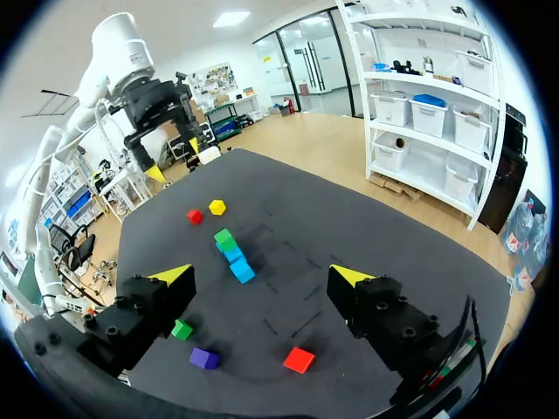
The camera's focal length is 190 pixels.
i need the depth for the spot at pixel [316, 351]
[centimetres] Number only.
19.1
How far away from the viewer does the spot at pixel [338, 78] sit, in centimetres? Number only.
284.7
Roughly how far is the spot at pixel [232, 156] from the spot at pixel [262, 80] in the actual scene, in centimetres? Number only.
434.7
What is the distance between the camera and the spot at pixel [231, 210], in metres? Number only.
0.503
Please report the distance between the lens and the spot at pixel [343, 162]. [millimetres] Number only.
1917
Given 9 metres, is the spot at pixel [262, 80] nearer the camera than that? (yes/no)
yes
